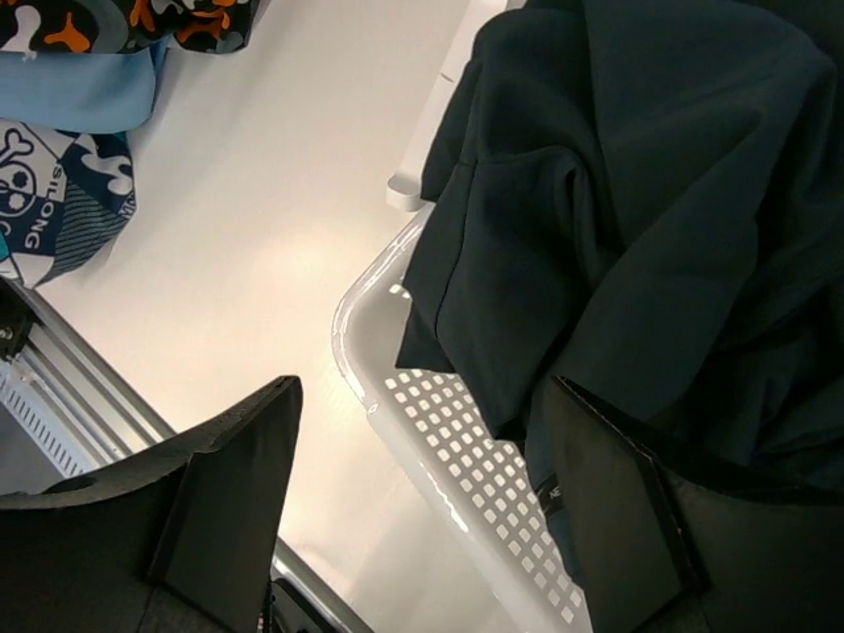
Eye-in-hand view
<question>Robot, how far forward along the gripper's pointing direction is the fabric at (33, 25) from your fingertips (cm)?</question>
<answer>32.8 centimetres</answer>
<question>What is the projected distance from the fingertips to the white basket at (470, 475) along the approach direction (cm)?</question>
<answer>4.0 centimetres</answer>
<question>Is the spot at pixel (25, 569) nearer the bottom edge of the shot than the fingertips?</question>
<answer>yes</answer>
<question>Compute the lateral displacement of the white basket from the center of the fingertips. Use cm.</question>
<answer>right by 2.6 centimetres</answer>
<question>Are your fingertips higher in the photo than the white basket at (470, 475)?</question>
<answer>yes</answer>
